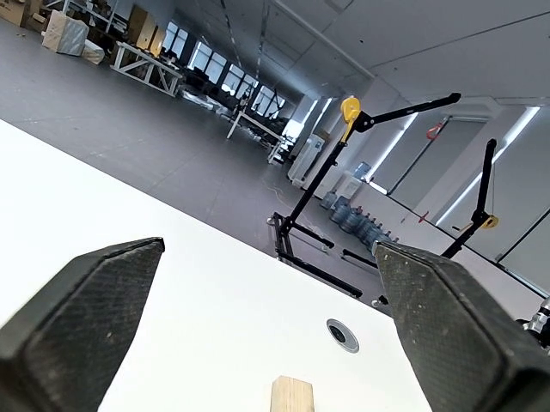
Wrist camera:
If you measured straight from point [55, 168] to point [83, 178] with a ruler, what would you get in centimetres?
The distance is about 3.4 cm.
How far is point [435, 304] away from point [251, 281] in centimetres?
Roughly 34.1 cm in a straight line.
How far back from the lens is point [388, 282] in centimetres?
It's roughly 8.8 cm from the lens.
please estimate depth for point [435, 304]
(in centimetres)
The depth is 6.4 cm.
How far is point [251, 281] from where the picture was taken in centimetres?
Its depth is about 39.1 cm.
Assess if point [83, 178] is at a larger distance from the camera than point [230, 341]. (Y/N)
Y
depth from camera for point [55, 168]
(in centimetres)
That's 35.4 cm.
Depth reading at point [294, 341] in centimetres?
Maybe 33.1 cm.
